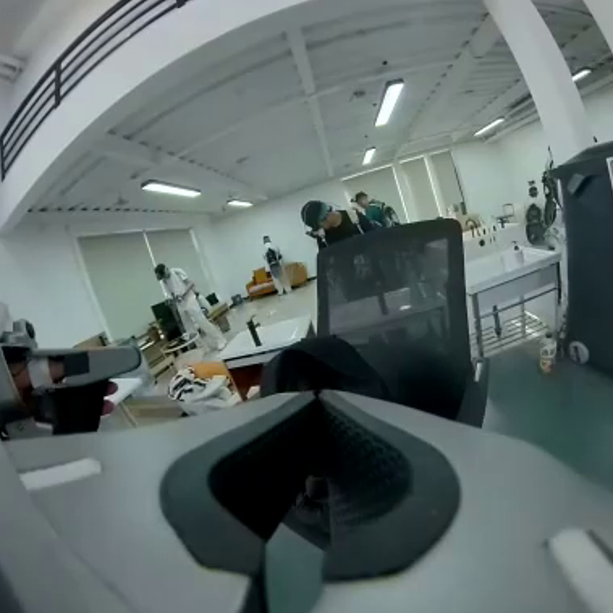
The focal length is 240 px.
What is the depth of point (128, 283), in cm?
384.1
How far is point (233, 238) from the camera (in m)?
6.09
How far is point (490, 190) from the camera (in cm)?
521.7
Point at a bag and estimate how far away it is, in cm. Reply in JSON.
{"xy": [329, 364], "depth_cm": 45.0}
